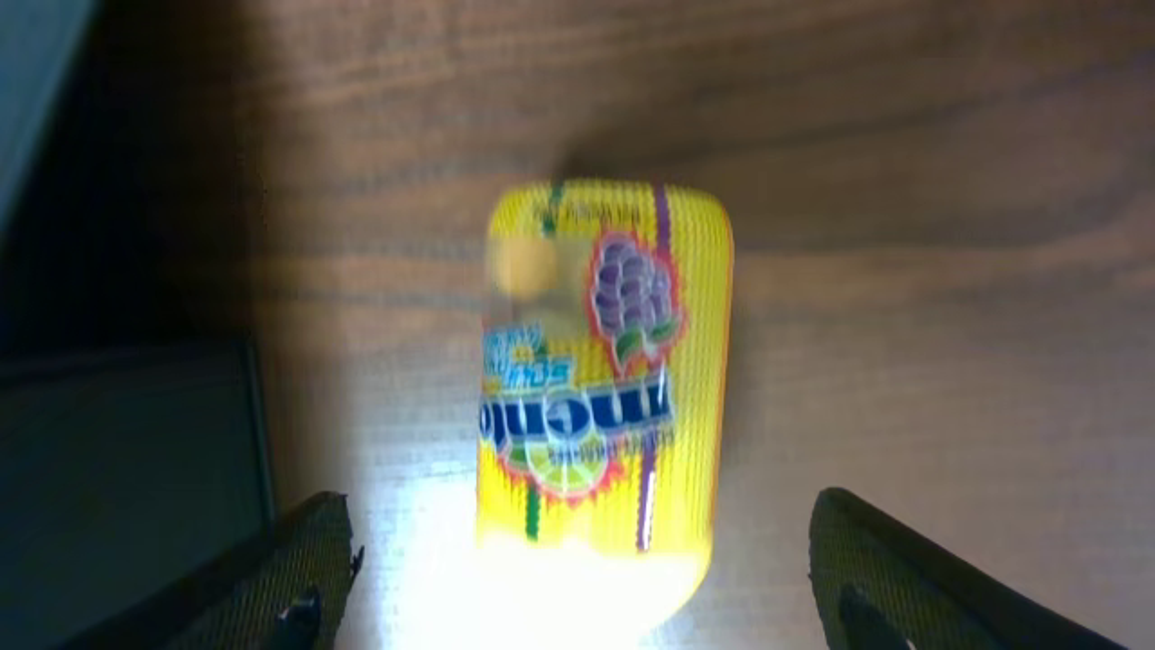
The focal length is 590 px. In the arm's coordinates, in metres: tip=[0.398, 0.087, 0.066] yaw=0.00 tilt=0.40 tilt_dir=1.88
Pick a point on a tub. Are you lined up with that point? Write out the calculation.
Tub: pixel (596, 587)
Going straight down, the gripper lands at: (585, 495)
Gap right in the picture ≈ 0.002 m
Gap up in the picture ≈ -0.020 m
Picture right, in the arm's axes = (cos(yaw), sin(yaw)) = (cos(0.00), sin(0.00)) = (1.000, 0.000)
Picture up, in the arm's axes = (-sin(yaw), cos(yaw)) = (0.000, 1.000)
Move = gap right * picture right + gap up * picture up = 0.002 * (1.000, 0.000) + (-0.020) * (0.000, 1.000) = (0.002, -0.020) m
Goal = tip + move = (0.398, 0.087) + (0.002, -0.020) = (0.400, 0.067) m
Length of the move = sqrt(0.002^2 + (-0.020)^2) = 0.02010 m
Lined up (within 0.02 m)? 0.02010 >= 0.02, so no
